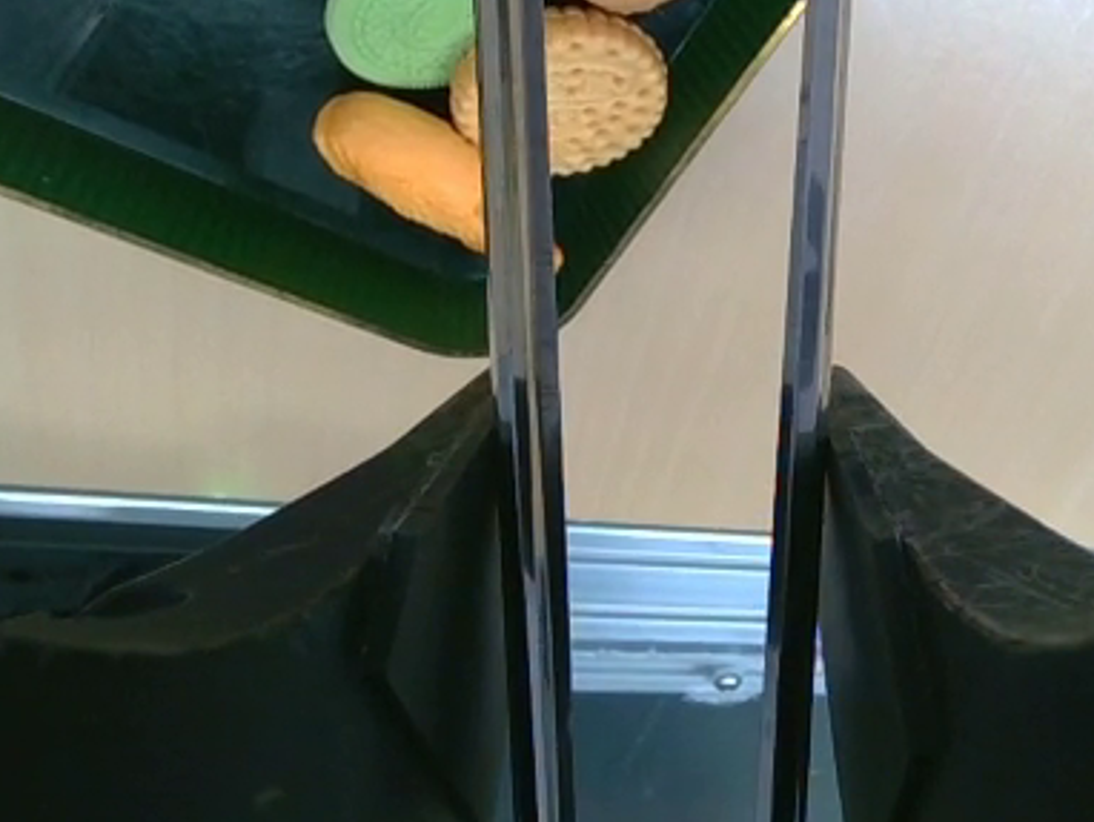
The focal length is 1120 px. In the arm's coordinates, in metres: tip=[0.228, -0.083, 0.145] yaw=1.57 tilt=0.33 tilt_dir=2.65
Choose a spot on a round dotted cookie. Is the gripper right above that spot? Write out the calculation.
Round dotted cookie: pixel (608, 73)
Going straight down, the gripper lands at: (605, 48)
Gap right in the picture ≈ 0.000 m
Gap up in the picture ≈ -0.007 m
Picture right, in the arm's axes = (cos(yaw), sin(yaw)) = (cos(1.57), sin(1.57)) = (0.001, 1.000)
Picture up, in the arm's axes = (-sin(yaw), cos(yaw)) = (-1.000, 0.001)
Move = gap right × picture right + gap up × picture up = 0.000 × (0.001, 1.000) + (-0.007) × (-1.000, 0.001) = (0.007, 0.000) m
Goal = tip + move = (0.228, -0.083) + (0.007, 0.000) = (0.235, -0.083) m
Length of the move = √(0.007² + 0.000²) = 0.007 m
Lined up (within 0.02 m)? 0.007 < 0.02, so yes
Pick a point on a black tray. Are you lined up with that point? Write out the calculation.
Black tray: pixel (98, 44)
Going straight down, the gripper lands at: (605, 48)
Gap right in the picture ≈ -0.110 m
Gap up in the picture ≈ 0.000 m
Picture right, in the arm's axes = (cos(yaw), sin(yaw)) = (cos(1.57), sin(1.57)) = (0.001, 1.000)
Picture up, in the arm's axes = (-sin(yaw), cos(yaw)) = (-1.000, 0.001)
Move = gap right × picture right + gap up × picture up = -0.110 × (0.001, 1.000) + 0.000 × (-1.000, 0.001) = (0.000, -0.110) m
Goal = tip + move = (0.228, -0.083) + (0.000, -0.110) = (0.228, -0.193) m
Length of the move = √(0.000² + (-0.110)²) = 0.110 m
Lined up (within 0.02 m)? 0.110 ≥ 0.02, so no
